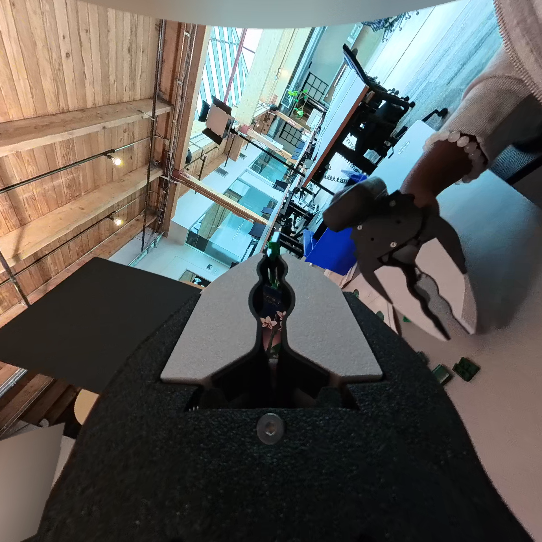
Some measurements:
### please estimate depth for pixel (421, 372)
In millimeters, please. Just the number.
64

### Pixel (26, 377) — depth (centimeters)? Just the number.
418.6

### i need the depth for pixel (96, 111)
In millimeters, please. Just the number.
2904

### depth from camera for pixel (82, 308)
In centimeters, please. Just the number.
50.8

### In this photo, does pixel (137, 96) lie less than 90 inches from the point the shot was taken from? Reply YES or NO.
NO.

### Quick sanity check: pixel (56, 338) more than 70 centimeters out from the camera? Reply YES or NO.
NO.

